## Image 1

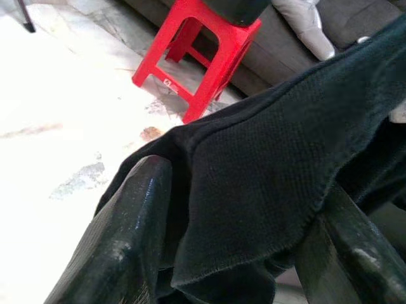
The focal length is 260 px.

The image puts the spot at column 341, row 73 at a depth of three inches.
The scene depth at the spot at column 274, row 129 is three inches.
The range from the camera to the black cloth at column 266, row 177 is three inches.
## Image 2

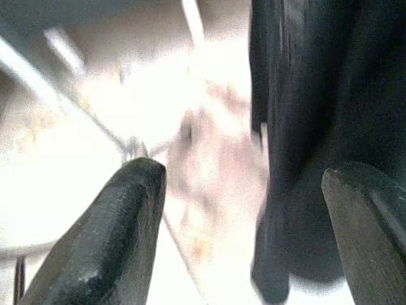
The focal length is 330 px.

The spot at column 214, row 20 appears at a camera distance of thirty-six inches.
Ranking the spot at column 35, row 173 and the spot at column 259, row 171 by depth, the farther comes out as the spot at column 35, row 173.
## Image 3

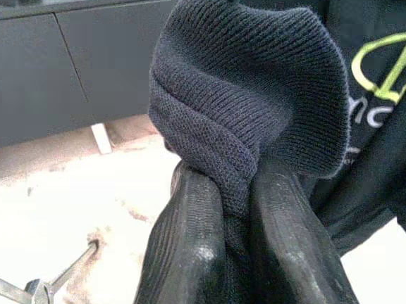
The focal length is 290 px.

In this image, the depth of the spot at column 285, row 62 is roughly three inches.
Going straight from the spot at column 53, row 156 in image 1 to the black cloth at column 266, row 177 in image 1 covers thirty-one inches.
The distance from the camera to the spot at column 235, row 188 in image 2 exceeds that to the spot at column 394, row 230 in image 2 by twenty-five inches.
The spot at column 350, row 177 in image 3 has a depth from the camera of twelve inches.
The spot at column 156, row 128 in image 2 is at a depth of thirty-two inches.
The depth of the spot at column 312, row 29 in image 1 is forty-one inches.
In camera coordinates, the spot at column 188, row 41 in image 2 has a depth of thirty-six inches.
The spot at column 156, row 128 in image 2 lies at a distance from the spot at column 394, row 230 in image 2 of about thirty inches.
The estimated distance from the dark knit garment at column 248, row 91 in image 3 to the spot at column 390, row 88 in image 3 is eight inches.
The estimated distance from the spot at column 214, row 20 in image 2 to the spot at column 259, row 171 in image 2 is nineteen inches.
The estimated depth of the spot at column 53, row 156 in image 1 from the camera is twenty-eight inches.
